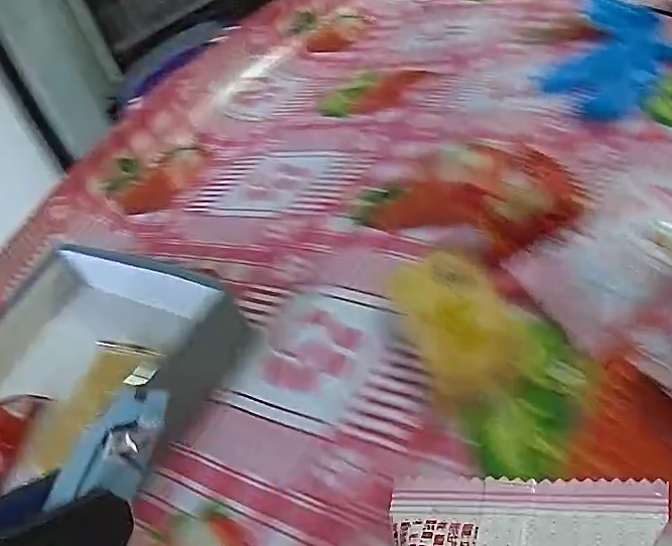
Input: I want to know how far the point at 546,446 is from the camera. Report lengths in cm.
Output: About 19.1 centimeters.
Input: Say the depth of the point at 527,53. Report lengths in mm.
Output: Approximately 443 millimeters.
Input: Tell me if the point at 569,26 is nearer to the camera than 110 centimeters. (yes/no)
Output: yes
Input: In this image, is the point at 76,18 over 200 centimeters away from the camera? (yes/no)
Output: no
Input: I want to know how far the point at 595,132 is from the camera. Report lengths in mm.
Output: I'd estimate 326 millimeters.
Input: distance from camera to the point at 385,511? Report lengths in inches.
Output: About 7.8 inches.
